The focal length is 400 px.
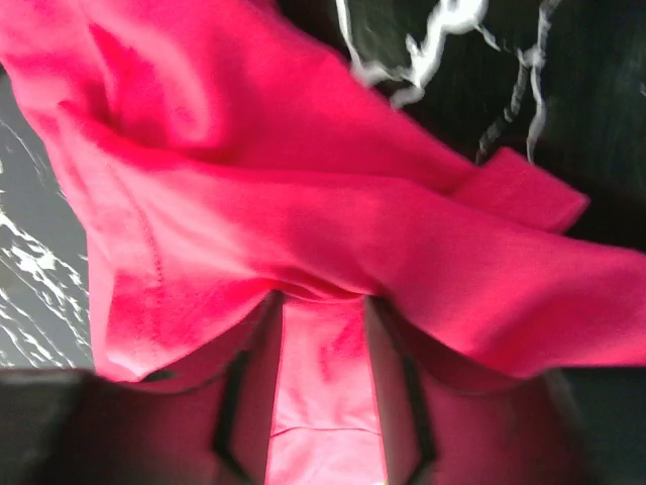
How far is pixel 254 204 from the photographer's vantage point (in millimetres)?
120

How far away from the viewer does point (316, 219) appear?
118mm

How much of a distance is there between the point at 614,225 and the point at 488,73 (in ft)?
0.181

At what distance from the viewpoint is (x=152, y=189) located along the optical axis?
0.128m

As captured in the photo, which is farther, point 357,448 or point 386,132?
point 357,448

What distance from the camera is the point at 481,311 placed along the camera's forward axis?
0.118 m

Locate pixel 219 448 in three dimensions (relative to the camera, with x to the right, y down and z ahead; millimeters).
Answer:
(-17, 32, 63)

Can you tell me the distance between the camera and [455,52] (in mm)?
96

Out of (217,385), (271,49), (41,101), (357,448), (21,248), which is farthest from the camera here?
(21,248)

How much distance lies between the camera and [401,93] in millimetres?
106

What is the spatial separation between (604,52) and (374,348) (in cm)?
9.2

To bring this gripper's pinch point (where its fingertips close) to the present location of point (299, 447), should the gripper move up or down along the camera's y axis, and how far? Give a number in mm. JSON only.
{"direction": "down", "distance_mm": 79}

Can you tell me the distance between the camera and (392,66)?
0.103 meters

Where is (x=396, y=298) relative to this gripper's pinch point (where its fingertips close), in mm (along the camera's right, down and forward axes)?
(24, -3, -24)

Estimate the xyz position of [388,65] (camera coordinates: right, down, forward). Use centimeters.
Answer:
(1.6, -4.7, 10.3)

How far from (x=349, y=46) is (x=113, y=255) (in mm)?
115

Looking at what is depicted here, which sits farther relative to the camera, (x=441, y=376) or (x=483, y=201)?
(x=483, y=201)

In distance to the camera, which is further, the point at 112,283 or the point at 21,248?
the point at 21,248

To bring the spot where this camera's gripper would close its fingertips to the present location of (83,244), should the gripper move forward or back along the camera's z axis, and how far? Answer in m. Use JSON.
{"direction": "forward", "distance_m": 0.053}

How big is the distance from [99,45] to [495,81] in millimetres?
113

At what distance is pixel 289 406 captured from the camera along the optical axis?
0.562 ft

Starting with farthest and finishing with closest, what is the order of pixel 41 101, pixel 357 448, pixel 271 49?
pixel 357 448 → pixel 41 101 → pixel 271 49

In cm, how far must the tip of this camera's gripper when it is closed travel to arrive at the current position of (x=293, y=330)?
1.7

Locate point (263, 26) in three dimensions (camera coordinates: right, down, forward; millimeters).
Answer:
(-16, -57, 102)

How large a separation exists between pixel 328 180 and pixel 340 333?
0.200 ft

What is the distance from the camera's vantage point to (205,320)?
5.92 inches

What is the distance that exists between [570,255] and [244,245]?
0.094m
